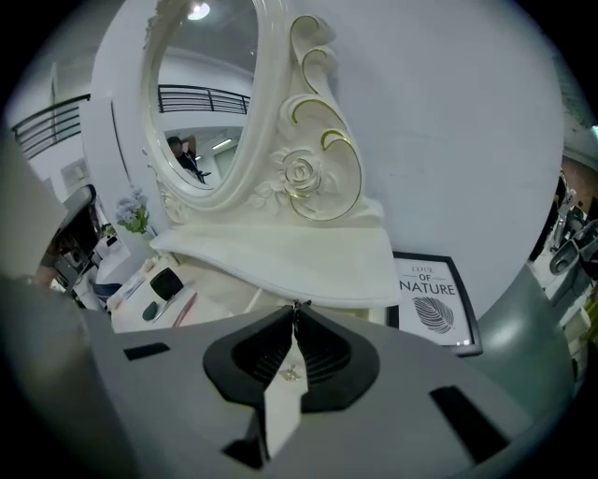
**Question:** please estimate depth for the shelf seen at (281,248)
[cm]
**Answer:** 21.8 cm.

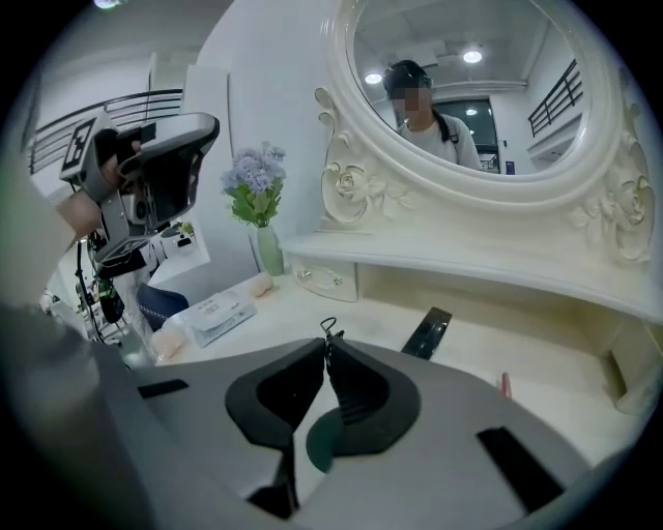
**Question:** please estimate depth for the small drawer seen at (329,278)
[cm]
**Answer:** 24.9 cm.

